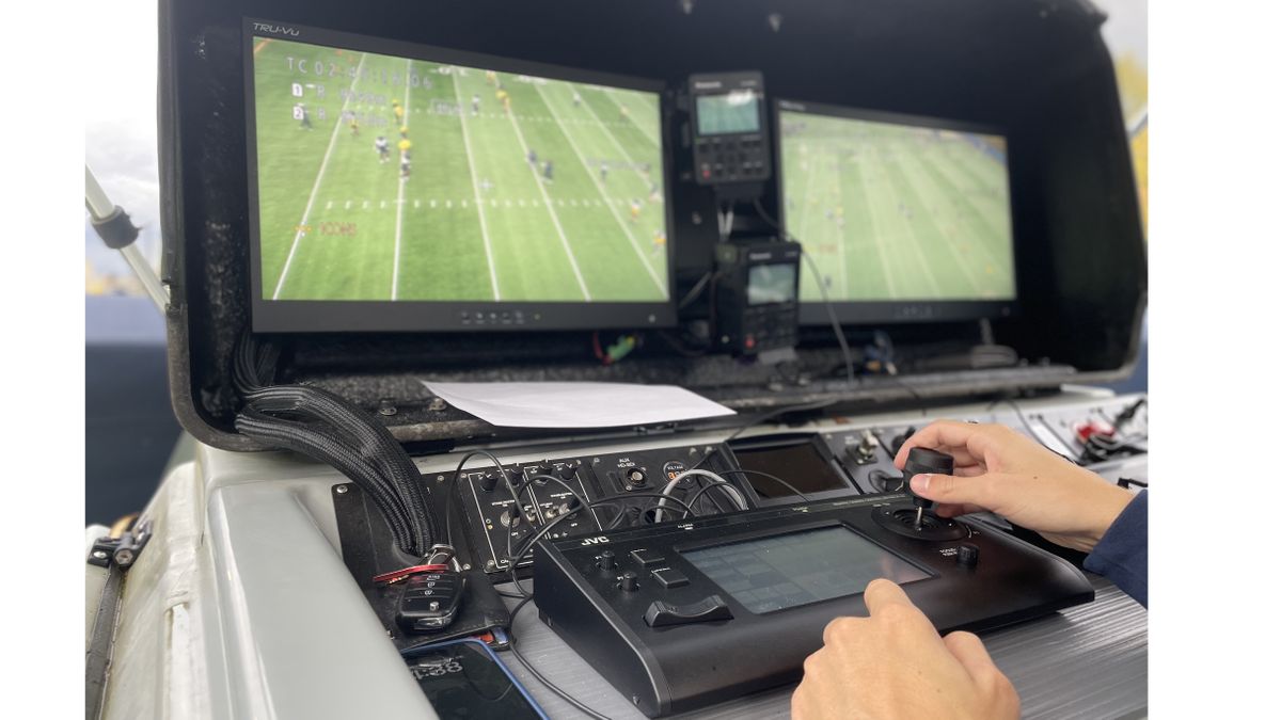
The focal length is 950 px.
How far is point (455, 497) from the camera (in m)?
0.804
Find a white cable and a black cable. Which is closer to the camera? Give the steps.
White cable: at (704, 474), depth: about 87.1 cm
Black cable: at (333, 440), depth: about 77.6 cm
Comparison: 77.6 < 87.1
Closer to the camera: black cable
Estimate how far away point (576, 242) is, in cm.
117.2
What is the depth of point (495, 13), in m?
1.179
